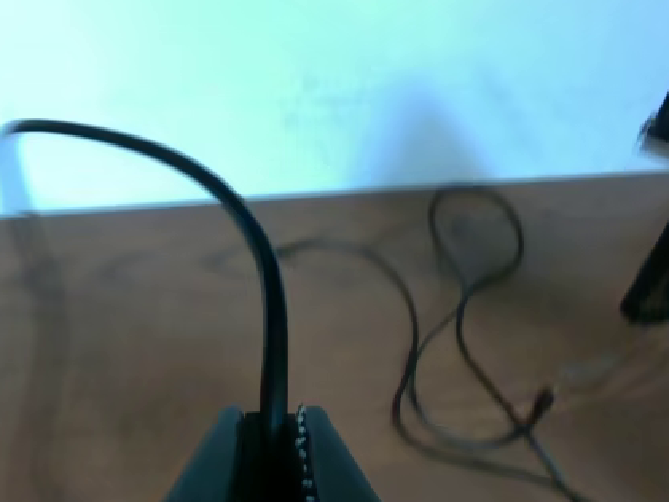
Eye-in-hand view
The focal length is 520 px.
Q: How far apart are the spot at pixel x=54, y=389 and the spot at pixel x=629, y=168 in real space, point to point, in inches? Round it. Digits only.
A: 36
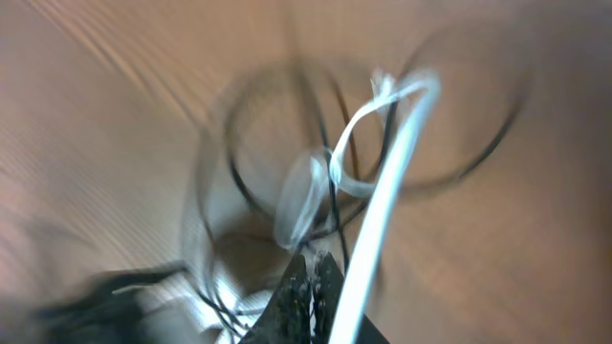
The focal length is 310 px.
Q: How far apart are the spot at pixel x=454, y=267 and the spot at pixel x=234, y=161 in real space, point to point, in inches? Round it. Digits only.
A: 9
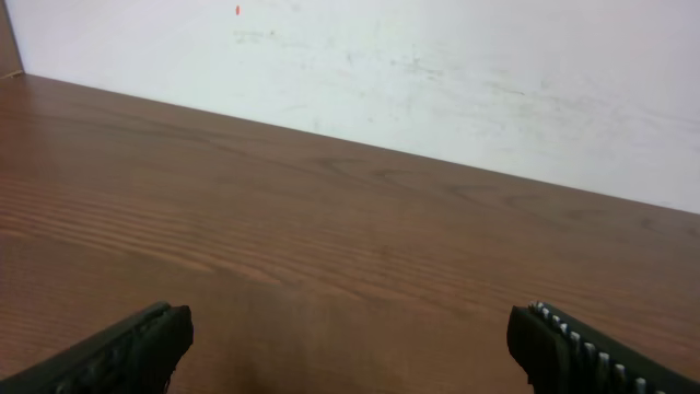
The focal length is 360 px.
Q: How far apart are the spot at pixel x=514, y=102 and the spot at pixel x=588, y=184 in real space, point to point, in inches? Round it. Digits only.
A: 9
